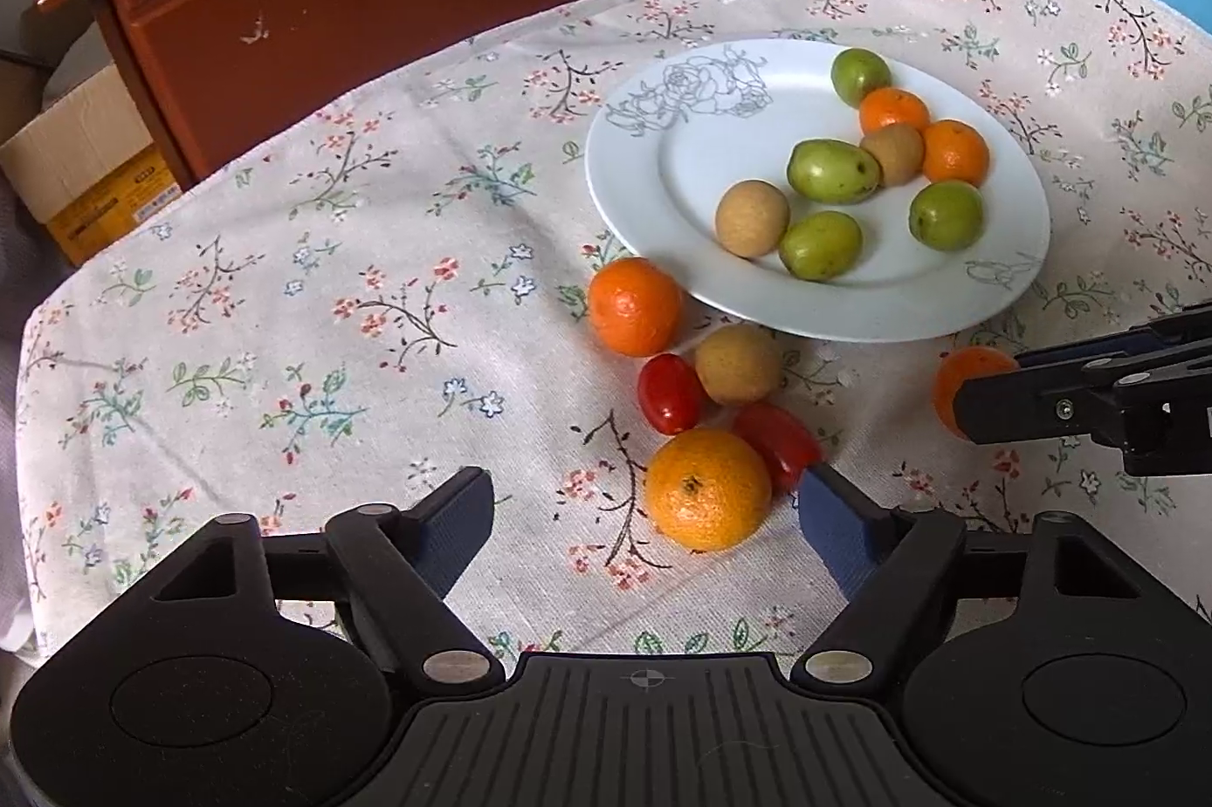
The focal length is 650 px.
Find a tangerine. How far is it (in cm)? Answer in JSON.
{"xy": [636, 302], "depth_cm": 20.7}
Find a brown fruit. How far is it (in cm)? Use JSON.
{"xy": [737, 361], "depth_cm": 19.4}
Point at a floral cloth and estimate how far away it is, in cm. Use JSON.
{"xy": [354, 318], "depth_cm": 23.9}
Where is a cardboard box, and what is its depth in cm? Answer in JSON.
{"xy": [106, 152], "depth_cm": 32.8}
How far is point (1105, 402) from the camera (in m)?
0.120
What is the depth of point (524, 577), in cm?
17.7
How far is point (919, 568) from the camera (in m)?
0.080
